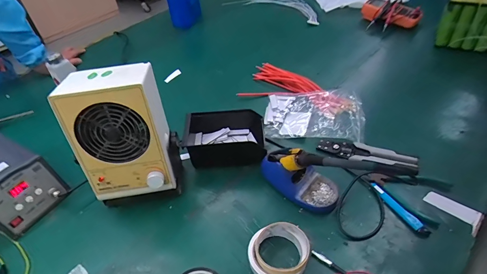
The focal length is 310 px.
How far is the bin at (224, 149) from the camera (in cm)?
66.7
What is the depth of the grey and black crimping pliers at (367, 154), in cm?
63.7
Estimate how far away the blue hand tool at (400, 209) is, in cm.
55.6
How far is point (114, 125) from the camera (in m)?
0.483
